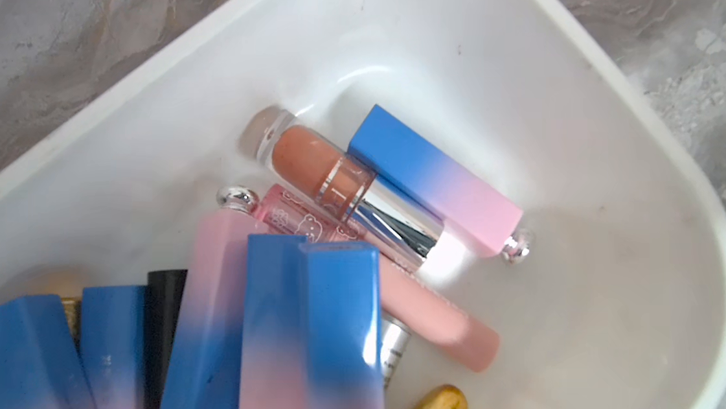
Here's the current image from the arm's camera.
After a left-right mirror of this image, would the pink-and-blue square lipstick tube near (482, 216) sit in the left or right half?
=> left
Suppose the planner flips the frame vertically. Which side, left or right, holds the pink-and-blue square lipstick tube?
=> right
